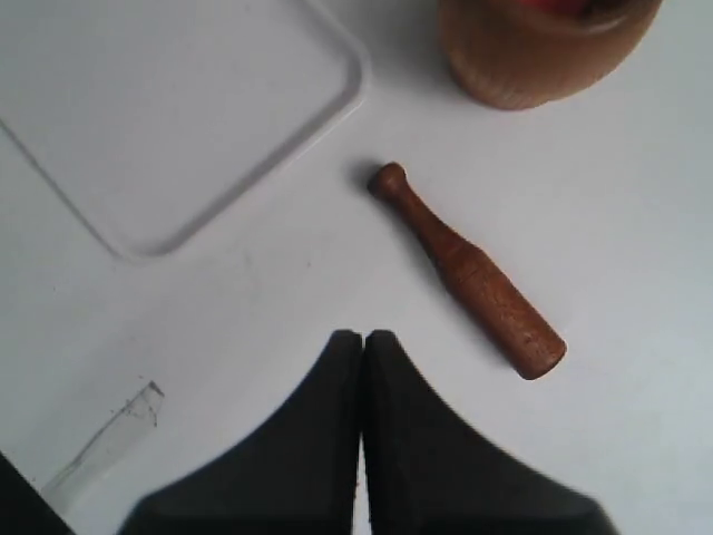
Q1. Looking at this photo, is the pestle near (x=468, y=271) or the mortar near (x=543, y=50) farther from where the picture was taken? Reply in plain English.
A1. Of the pestle near (x=468, y=271) and the mortar near (x=543, y=50), the more distant from the viewpoint is the pestle.

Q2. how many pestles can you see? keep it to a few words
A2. just one

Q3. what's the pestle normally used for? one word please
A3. grinding

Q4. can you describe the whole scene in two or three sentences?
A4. a reddish-brown pestle lies on a white surface, with a brown container holding something red partly in view at the top right. a pale tray sits at the upper left, and a thin clear strip is near the lower left. the dark fingers of a gripper reach in from the bottom.

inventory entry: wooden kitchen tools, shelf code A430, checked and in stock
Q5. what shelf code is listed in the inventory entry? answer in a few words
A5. shelf code A430

